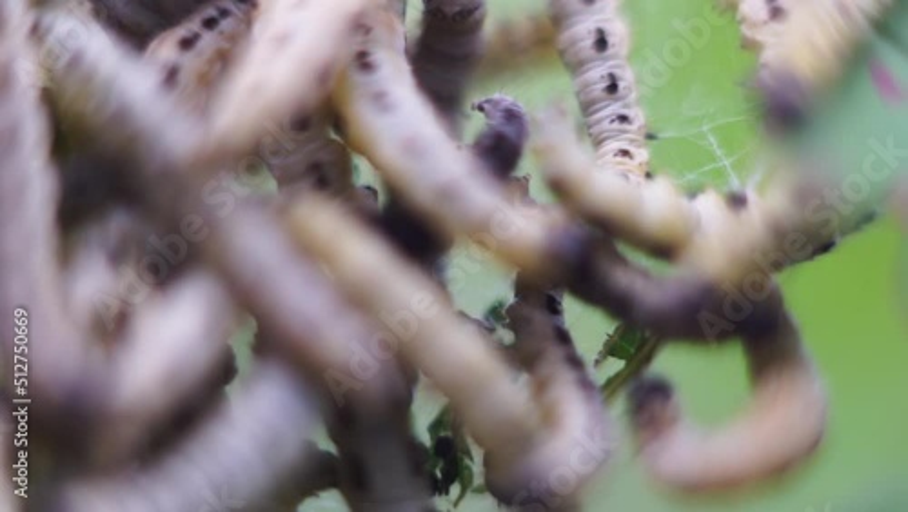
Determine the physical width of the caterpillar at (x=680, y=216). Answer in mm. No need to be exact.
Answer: 8 mm
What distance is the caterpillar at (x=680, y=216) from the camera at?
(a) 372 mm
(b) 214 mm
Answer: b
